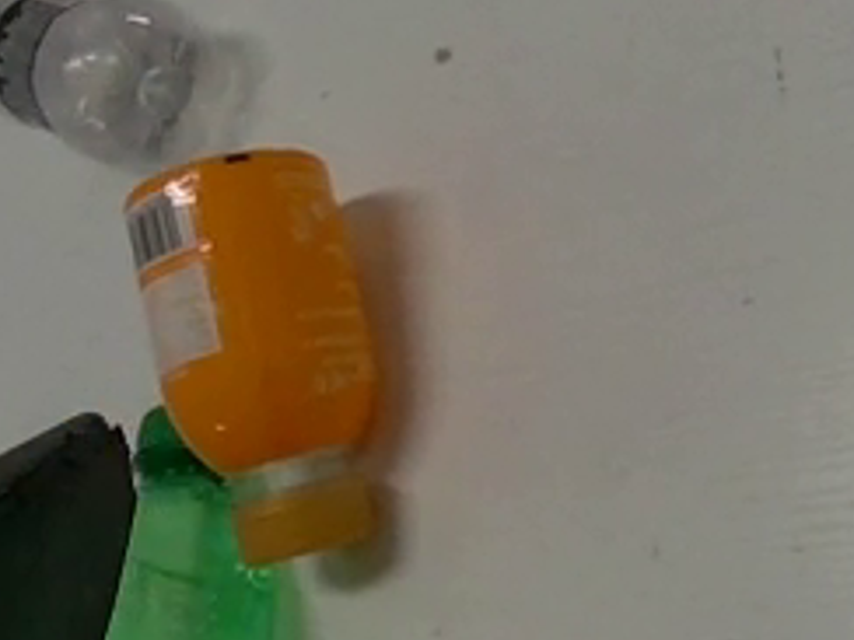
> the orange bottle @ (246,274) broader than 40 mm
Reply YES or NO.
YES
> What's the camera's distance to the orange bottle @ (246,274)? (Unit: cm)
39.2 cm
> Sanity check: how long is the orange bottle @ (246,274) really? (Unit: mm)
116 mm
